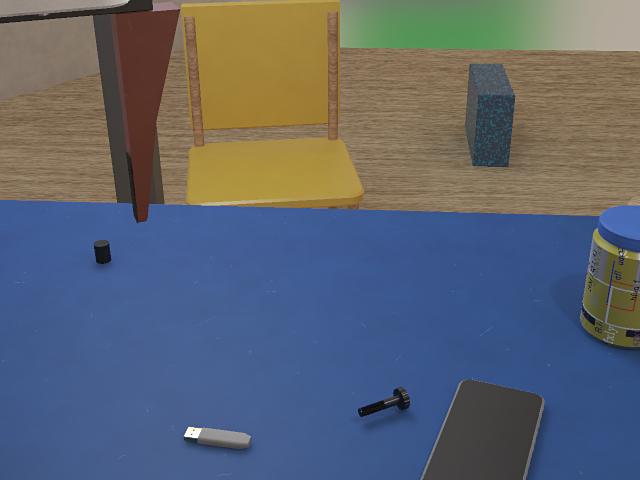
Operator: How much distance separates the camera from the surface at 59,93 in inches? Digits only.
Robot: 171.6
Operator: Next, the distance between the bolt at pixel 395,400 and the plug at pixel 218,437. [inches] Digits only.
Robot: 6.0
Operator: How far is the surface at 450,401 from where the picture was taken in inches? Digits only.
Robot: 28.7
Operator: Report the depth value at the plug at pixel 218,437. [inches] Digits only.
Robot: 26.8
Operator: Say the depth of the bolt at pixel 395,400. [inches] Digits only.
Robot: 28.0
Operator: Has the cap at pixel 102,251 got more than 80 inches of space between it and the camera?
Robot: No
